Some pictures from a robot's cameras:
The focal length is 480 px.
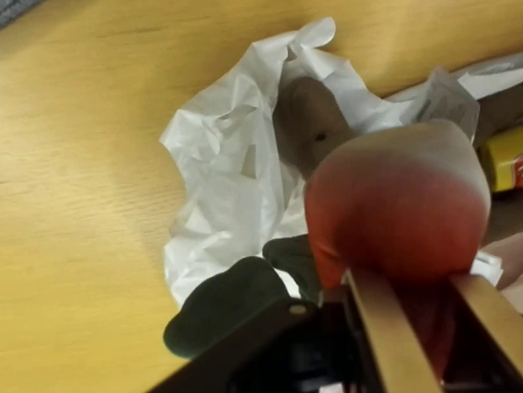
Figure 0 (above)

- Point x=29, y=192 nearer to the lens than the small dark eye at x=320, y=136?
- No.
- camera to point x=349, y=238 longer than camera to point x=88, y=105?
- No.
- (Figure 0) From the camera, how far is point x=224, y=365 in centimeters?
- Maybe 9.7 cm.
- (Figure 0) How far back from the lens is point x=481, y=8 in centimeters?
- It's 29.7 cm away.
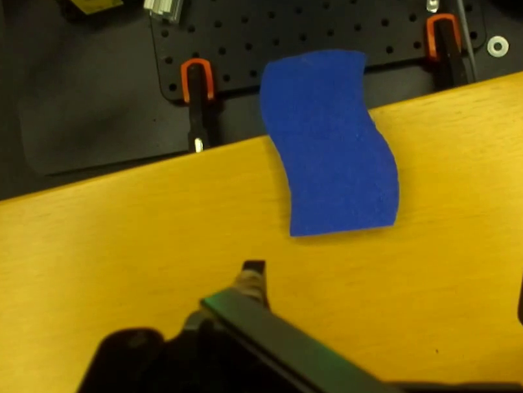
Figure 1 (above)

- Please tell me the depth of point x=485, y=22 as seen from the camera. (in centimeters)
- 43.3 cm from the camera.
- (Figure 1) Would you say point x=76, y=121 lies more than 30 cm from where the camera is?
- Yes.
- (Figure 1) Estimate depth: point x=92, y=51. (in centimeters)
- Somewhere near 49.7 cm.
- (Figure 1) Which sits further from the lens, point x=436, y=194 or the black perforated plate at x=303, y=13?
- Probably the black perforated plate at x=303, y=13.
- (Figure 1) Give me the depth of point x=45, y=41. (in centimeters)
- About 50.6 cm from the camera.
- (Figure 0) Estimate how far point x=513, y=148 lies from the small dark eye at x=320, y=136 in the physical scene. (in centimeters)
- My estimate is 13.0 cm.
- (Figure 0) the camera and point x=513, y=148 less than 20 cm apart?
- No.
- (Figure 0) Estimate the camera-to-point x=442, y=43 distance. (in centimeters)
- 31.0 cm, roughly.
